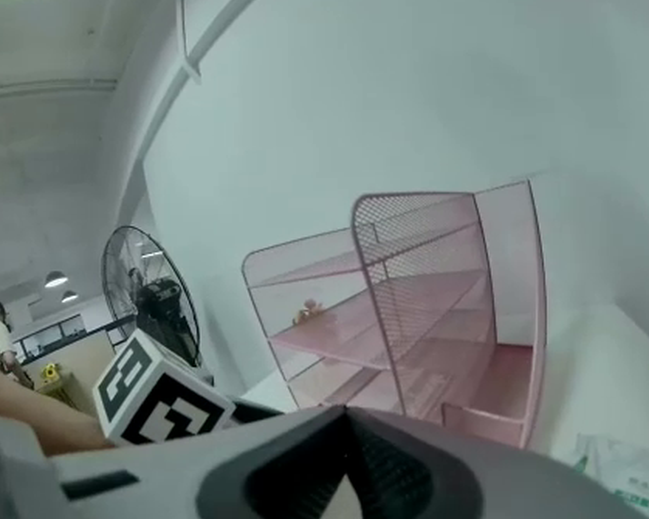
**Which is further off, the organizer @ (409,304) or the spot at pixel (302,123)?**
spot at pixel (302,123)

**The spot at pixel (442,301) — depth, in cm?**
21.6

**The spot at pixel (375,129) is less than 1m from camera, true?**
yep

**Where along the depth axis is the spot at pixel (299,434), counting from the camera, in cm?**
7.1

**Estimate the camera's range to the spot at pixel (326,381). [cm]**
37.1

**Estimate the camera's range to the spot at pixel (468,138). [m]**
0.427

